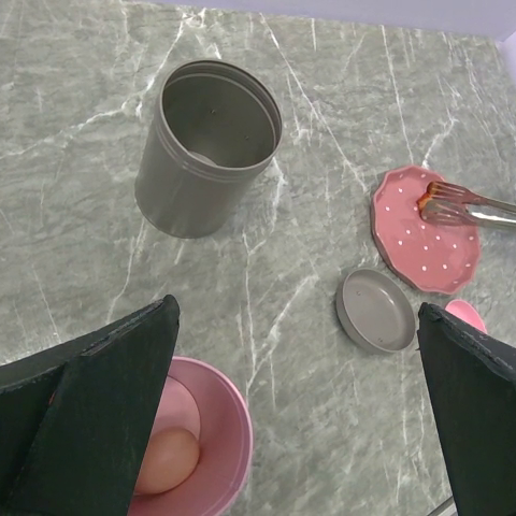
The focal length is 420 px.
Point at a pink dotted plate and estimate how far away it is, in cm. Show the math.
Location: (435, 258)
Edges: (385, 177), (460, 288)
Size in pixels = sqrt((460 - 385)**2 + (288 - 177)**2) = 134 px
Real size ~ 19.1 cm
Distance from the camera = focal length * real size / size in pixels = 420 * 19.1 / 134 = 59.9 cm
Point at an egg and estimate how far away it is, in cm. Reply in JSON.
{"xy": [170, 459], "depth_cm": 35.0}
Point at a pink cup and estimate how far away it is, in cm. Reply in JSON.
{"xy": [211, 489], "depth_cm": 29.3}
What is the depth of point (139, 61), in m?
0.493
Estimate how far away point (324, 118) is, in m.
0.603
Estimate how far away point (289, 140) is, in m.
0.562
